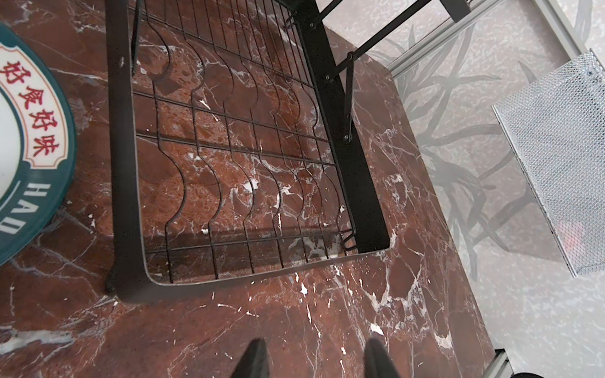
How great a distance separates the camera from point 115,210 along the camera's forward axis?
0.215m

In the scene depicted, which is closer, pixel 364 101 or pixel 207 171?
pixel 207 171

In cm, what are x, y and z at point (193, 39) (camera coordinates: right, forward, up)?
(-12.9, 37.3, 16.8)

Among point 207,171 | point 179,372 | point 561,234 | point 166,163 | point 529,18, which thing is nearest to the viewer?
point 179,372

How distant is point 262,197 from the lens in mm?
356

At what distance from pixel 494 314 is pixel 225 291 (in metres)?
0.698

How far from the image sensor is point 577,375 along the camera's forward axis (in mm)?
596

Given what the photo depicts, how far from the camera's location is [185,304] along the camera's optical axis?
25.8cm

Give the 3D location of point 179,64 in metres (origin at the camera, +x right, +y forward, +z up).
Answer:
(-0.134, 0.343, 0.128)

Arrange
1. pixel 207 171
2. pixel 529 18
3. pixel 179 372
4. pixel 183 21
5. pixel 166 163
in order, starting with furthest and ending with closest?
pixel 529 18 → pixel 183 21 → pixel 207 171 → pixel 166 163 → pixel 179 372

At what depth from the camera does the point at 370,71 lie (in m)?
0.754

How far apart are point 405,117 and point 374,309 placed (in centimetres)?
54.9

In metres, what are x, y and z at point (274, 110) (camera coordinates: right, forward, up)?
(-0.037, 0.431, 0.103)

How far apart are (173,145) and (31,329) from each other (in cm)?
16.5

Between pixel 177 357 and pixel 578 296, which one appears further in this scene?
pixel 578 296

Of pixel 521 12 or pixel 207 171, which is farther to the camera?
pixel 521 12

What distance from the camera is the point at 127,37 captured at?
227mm

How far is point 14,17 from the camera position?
250 millimetres

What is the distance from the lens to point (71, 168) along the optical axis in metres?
0.217

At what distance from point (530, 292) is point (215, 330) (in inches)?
27.90

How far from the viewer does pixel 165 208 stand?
0.276 metres

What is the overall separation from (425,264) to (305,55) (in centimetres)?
41.9

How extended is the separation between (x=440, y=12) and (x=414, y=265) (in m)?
0.610
